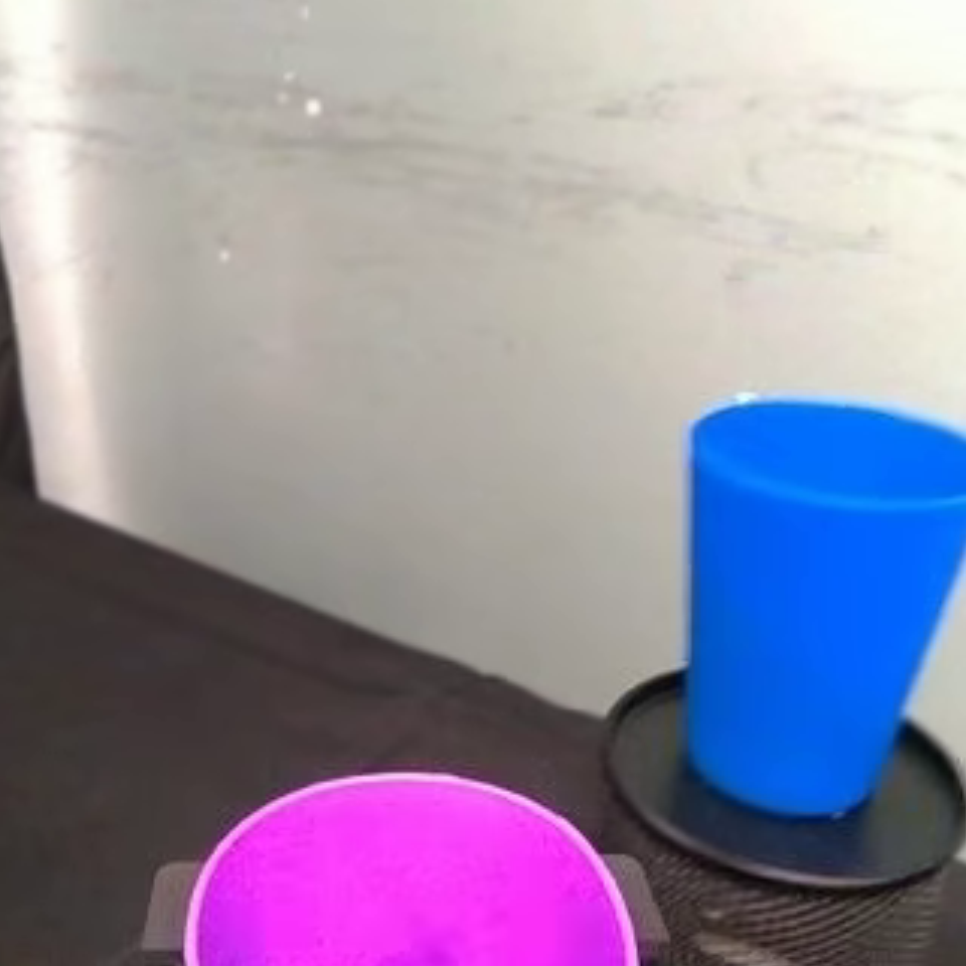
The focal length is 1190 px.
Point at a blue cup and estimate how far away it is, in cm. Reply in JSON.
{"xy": [834, 514], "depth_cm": 22.8}
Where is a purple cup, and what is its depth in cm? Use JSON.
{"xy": [412, 946], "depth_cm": 16.4}
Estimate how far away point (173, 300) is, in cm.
93.8
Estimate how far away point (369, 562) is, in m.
0.909
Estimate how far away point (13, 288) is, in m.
1.047
